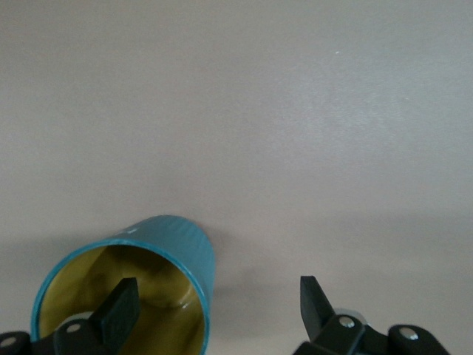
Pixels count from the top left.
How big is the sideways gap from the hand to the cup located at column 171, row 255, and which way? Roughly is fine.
1 in to the left

